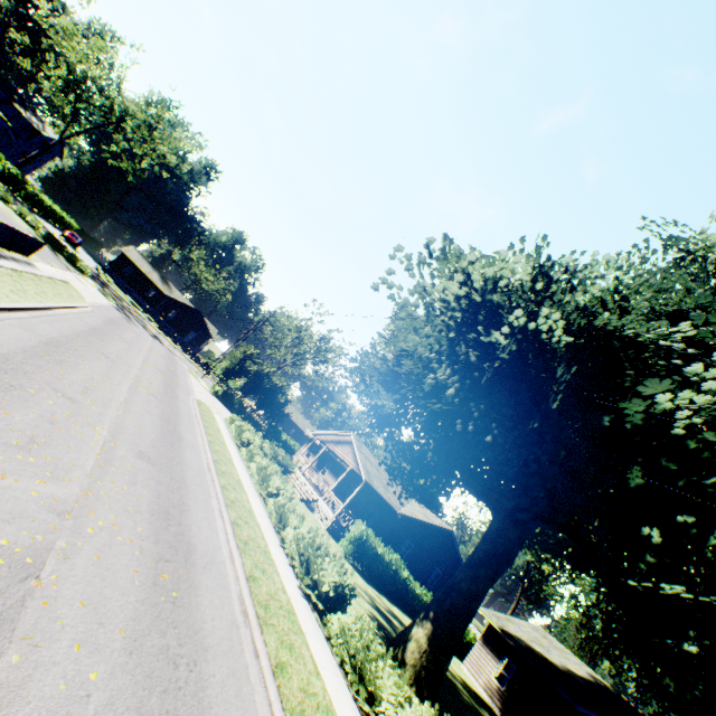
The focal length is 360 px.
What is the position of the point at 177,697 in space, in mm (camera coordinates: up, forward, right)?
(-4598, 4848, -2447)

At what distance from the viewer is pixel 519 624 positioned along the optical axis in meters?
26.0

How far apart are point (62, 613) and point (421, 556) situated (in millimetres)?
30611

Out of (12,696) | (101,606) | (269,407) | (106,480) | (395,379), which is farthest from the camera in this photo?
(269,407)

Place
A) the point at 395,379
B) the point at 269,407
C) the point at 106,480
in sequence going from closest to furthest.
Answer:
the point at 106,480 < the point at 395,379 < the point at 269,407

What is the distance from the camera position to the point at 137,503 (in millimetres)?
8062

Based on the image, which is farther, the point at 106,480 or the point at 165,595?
the point at 106,480

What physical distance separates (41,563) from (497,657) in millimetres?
28585

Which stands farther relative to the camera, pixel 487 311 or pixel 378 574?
pixel 378 574

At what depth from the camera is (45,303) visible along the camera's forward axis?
15.0m

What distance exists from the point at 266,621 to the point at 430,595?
23586 millimetres

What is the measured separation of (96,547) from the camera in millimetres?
5926

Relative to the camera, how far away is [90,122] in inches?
3059

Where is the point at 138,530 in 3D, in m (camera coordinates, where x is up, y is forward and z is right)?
(-3.50, 7.26, -4.46)

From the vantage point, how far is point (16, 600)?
418cm

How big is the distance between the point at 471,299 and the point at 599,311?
5658 millimetres

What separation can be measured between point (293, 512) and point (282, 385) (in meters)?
29.1

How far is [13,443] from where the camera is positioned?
638cm

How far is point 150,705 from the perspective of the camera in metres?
4.45

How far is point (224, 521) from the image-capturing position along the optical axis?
1145 centimetres

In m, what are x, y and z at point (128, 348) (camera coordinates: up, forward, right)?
(0.59, 22.09, -14.19)

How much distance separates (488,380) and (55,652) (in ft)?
35.7

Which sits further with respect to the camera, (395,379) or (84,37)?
(84,37)
